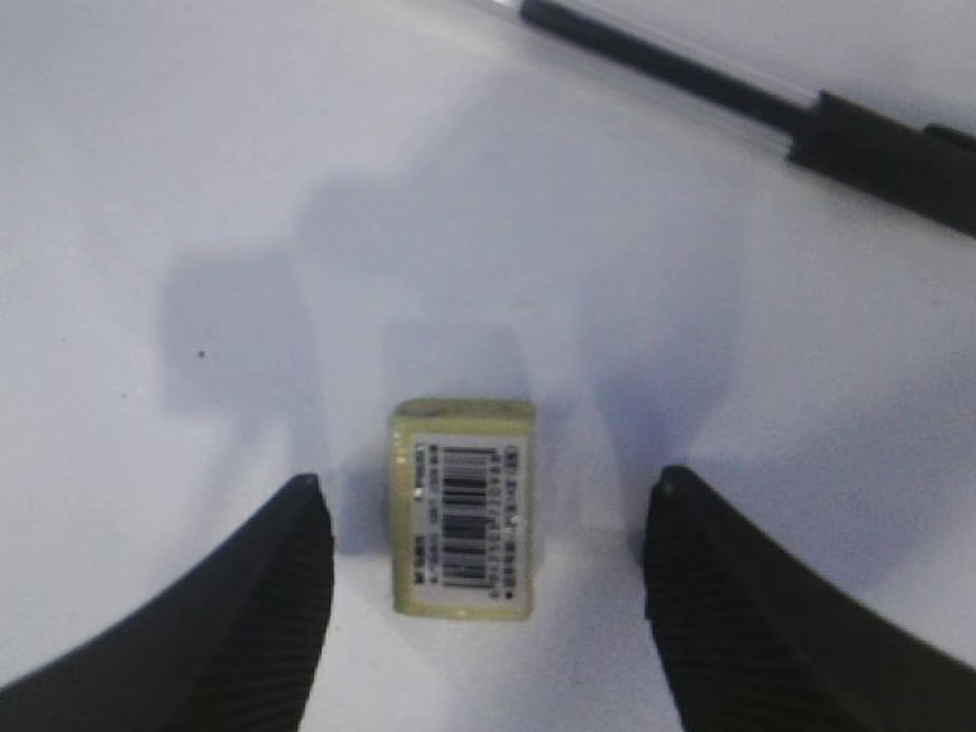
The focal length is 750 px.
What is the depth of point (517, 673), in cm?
13.0
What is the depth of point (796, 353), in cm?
11.5
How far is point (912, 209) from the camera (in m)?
0.108
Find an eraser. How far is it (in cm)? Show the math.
Position in the image: (462, 525)
Opposite edges: (461, 617), (465, 398)
Size in pixels = √((465 − 461)² + (617 − 398)²) = 219 px
Actual size ≈ 3.4 cm
Distance = focal length × actual size ÷ size in pixels = 750 × 3.4 ÷ 219 = 11.6 cm
